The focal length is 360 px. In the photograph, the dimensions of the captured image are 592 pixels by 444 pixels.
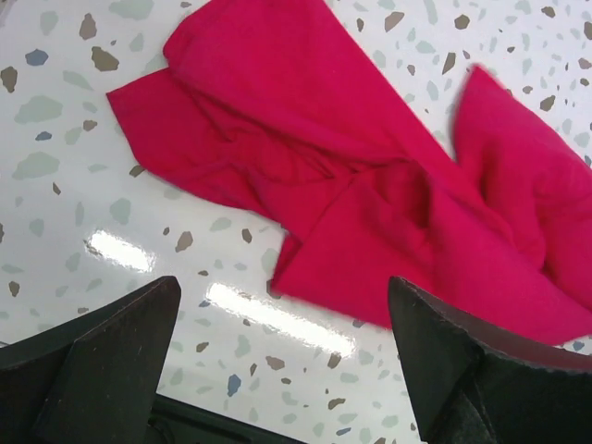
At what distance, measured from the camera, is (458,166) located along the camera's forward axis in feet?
1.244

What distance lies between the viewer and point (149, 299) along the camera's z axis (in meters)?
0.119

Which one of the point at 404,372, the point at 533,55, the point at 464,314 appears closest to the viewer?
the point at 464,314

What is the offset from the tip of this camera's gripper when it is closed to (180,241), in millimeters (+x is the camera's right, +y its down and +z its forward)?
(-99, -9, 171)

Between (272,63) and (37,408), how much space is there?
0.311 metres

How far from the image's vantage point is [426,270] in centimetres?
36.3

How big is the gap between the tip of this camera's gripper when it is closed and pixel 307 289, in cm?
20.4

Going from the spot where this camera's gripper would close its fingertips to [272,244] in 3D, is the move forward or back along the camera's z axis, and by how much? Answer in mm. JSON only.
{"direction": "forward", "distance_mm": 192}

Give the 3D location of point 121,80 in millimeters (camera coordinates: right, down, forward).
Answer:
(-150, -120, 297)

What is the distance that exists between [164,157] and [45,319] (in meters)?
0.166

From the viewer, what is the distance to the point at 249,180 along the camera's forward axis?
12.99 inches

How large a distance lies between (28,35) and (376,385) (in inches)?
17.43

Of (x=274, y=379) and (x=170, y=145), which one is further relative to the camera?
(x=274, y=379)

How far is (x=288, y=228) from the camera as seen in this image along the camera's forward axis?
0.341m

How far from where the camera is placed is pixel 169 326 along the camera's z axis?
5.43 inches

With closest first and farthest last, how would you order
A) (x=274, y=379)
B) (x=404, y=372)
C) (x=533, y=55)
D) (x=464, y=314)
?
(x=464, y=314)
(x=404, y=372)
(x=274, y=379)
(x=533, y=55)

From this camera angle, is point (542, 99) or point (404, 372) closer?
point (404, 372)

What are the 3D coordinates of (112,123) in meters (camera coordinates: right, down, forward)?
(-0.158, -0.084, 0.298)

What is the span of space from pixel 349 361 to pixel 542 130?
322mm

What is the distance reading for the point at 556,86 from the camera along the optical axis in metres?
0.410

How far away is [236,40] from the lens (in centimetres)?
31.2

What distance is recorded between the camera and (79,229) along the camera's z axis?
297mm

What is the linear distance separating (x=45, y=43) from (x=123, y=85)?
0.062m

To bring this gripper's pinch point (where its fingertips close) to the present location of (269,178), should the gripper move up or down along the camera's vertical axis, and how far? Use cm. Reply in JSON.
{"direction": "up", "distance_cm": 6.7}

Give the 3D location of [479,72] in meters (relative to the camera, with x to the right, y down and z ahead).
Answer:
(0.190, -0.163, 0.382)

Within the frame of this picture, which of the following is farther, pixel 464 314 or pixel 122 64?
pixel 122 64
